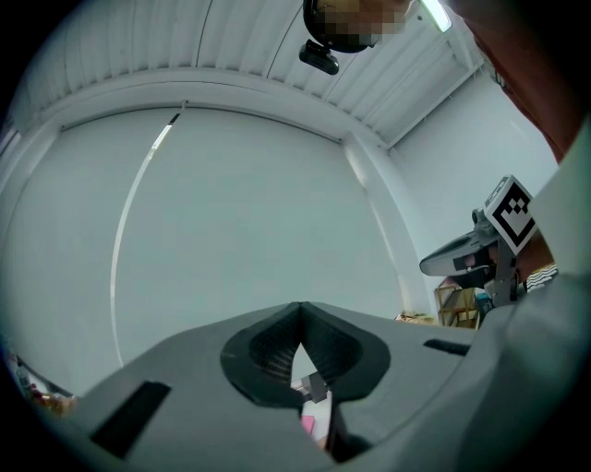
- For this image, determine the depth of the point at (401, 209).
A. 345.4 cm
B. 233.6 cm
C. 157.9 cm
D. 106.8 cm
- D
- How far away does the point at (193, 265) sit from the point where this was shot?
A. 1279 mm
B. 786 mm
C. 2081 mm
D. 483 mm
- D
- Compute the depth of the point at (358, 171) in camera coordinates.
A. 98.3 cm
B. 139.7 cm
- B
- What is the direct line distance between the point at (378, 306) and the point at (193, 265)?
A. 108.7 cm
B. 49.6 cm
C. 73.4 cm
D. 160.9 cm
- A
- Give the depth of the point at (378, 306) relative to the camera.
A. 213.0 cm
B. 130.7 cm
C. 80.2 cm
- C
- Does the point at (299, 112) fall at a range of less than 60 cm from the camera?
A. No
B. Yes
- A
